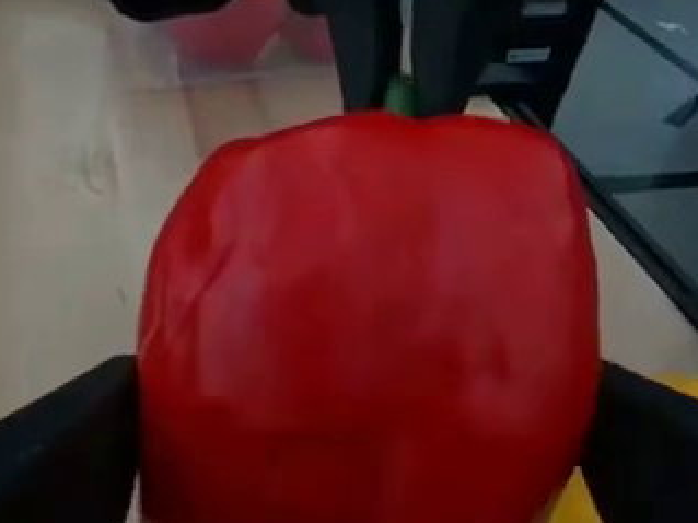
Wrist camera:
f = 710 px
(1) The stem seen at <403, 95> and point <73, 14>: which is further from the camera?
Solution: Point <73, 14>
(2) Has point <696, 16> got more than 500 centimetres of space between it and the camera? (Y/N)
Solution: N
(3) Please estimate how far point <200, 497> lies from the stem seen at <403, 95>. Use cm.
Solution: 8.0 centimetres
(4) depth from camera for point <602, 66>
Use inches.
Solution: 95.8 inches
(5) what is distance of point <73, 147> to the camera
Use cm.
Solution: 36.4 centimetres
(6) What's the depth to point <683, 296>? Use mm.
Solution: 342 millimetres
